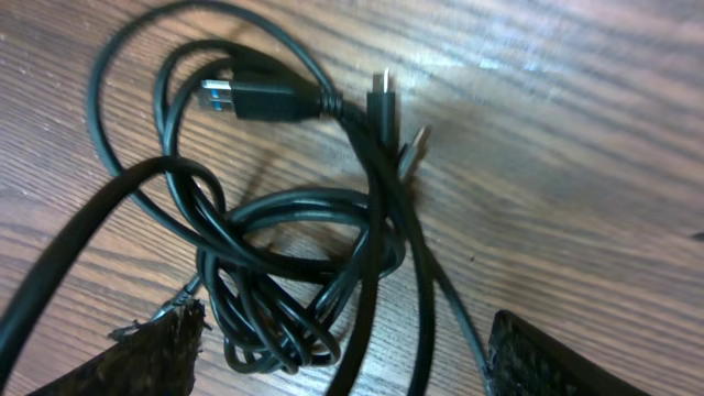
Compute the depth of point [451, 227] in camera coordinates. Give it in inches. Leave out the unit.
5.6
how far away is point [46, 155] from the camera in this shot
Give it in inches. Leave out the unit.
7.3
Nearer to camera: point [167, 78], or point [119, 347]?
point [119, 347]
